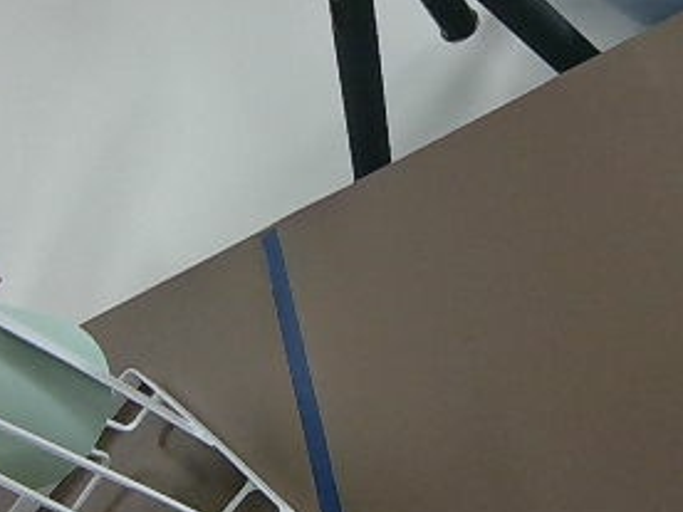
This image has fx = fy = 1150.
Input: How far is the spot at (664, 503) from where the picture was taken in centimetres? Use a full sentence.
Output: The spot at (664, 503) has a depth from the camera of 43.9 cm.
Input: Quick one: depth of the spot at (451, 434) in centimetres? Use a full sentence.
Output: The spot at (451, 434) has a depth from the camera of 49.7 cm.
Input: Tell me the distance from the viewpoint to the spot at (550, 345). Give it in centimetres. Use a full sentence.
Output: From the lens, the spot at (550, 345) is about 49.3 cm away.
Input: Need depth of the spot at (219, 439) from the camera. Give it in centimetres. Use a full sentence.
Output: From the lens, the spot at (219, 439) is about 55.4 cm away.
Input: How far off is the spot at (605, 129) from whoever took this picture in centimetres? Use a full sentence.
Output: The camera depth at the spot at (605, 129) is 53.0 cm.
